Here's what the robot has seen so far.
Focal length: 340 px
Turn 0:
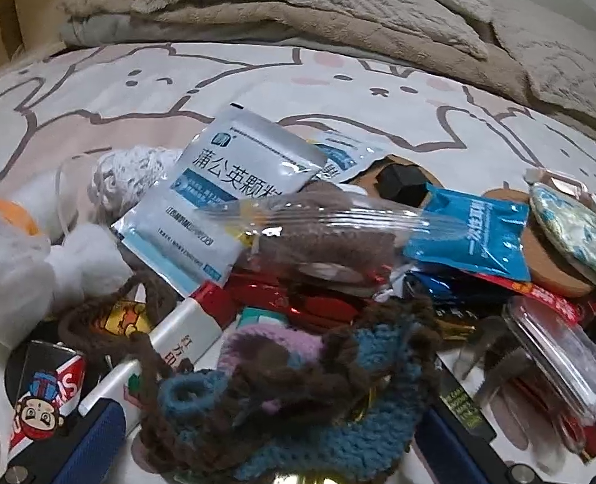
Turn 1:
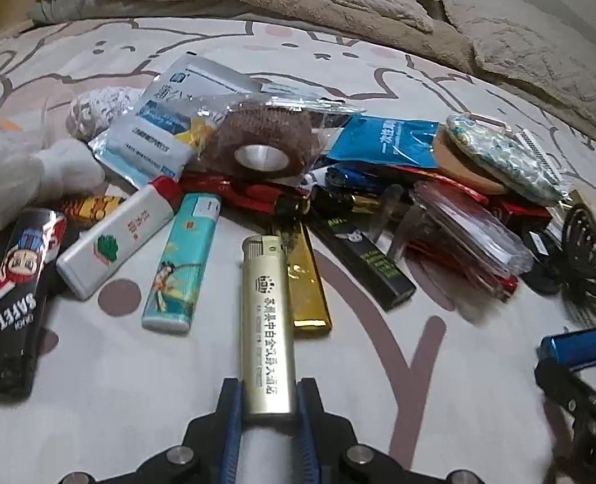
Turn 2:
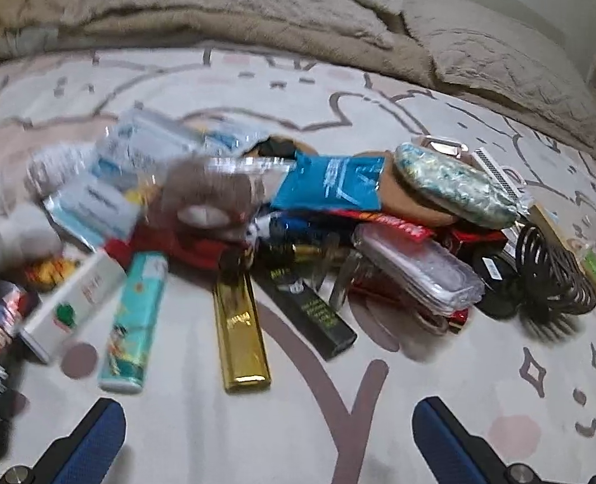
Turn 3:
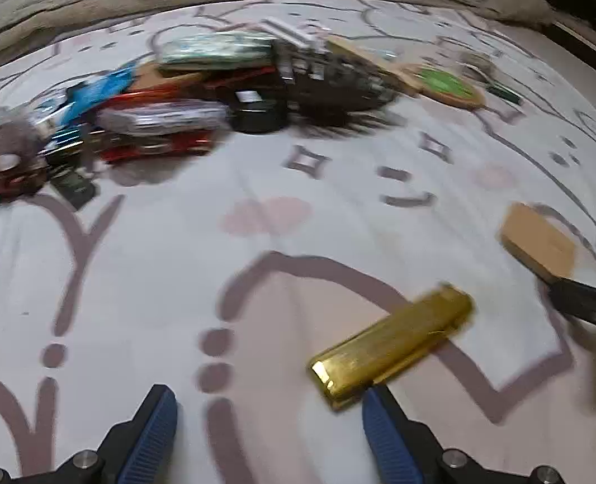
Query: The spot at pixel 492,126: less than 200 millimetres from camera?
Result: No
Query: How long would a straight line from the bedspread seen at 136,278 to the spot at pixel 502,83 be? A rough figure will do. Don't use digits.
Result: Four hundred ninety-seven millimetres
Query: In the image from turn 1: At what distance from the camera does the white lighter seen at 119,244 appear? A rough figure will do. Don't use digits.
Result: One hundred forty-four millimetres
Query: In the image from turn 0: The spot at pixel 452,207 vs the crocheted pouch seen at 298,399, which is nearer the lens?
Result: The crocheted pouch seen at 298,399
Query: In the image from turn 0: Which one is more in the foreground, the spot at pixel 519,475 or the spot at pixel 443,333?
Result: The spot at pixel 519,475
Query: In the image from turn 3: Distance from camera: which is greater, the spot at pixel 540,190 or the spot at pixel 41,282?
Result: The spot at pixel 540,190
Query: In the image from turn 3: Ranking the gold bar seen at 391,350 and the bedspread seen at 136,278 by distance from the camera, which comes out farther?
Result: The bedspread
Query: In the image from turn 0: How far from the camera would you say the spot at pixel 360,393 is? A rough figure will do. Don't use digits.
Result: Eighty-six millimetres
